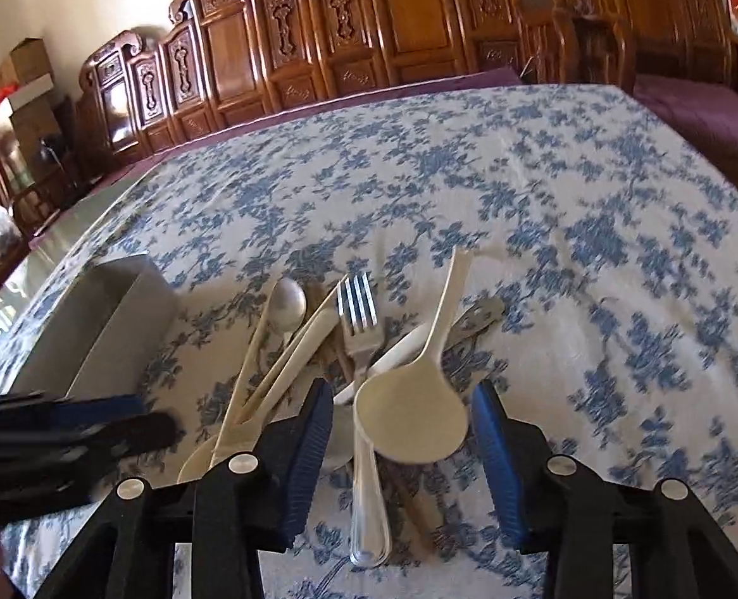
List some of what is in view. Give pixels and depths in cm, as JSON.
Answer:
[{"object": "floral-clothed tabletop", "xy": [626, 260], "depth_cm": 23.6}, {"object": "cream spoon", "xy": [411, 412], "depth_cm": 18.2}]

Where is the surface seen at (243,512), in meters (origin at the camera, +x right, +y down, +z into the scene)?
(-0.026, 0.042, 0.067)

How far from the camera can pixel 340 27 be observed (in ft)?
3.607

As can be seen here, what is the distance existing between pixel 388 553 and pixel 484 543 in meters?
0.043

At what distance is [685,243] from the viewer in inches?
9.02

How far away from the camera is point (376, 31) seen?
3.560ft

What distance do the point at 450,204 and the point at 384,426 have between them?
230 mm

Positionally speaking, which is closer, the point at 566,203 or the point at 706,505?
the point at 706,505

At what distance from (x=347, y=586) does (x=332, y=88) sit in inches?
54.98

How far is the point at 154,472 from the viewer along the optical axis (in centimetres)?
21.1

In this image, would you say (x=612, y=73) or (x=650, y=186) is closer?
(x=650, y=186)

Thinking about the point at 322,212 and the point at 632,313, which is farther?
the point at 322,212

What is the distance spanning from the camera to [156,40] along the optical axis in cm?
125.6

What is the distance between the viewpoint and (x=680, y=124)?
1.836ft

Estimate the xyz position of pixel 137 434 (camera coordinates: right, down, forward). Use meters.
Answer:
(-0.107, 0.061, 0.147)

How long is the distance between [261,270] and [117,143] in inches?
72.22

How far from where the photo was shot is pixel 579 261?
0.813 ft

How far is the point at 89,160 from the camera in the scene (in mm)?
1606
